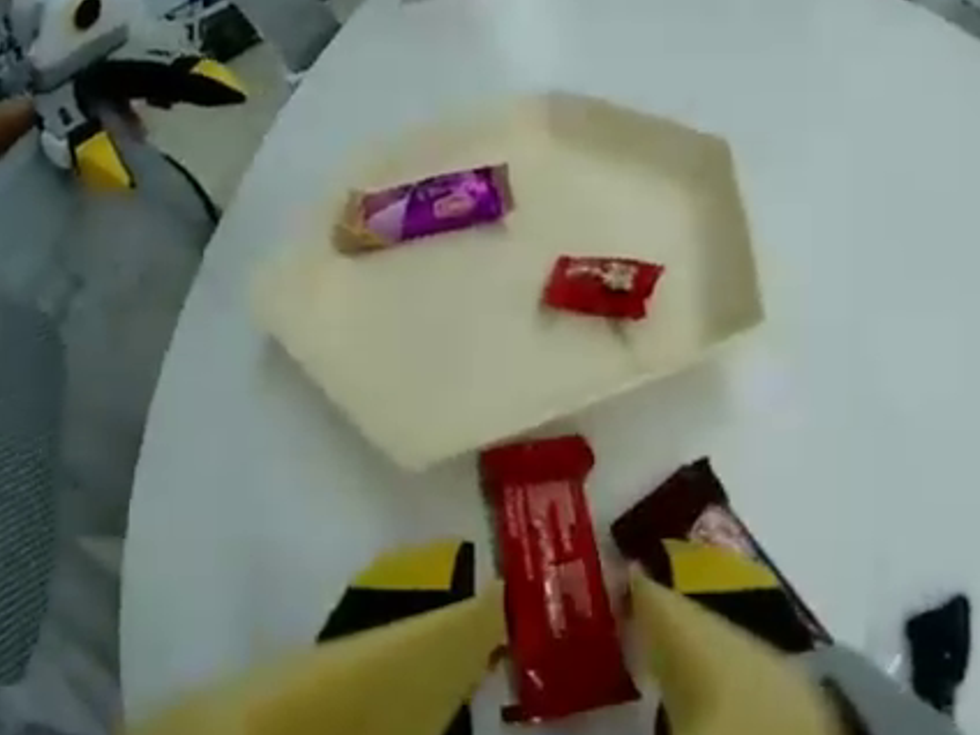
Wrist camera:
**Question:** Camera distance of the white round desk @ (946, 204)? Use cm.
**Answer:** 22.9 cm

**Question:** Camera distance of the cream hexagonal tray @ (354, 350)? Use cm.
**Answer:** 18.7 cm

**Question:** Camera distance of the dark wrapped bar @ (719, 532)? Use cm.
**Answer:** 12.6 cm

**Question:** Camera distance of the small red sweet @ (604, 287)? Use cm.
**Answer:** 18.1 cm

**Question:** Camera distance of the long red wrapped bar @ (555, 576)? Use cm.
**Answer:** 12.0 cm

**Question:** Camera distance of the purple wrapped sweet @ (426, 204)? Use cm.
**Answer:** 21.6 cm

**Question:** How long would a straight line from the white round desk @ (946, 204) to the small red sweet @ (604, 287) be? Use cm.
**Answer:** 24.1 cm

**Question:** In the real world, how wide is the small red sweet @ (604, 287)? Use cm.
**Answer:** 2.2 cm

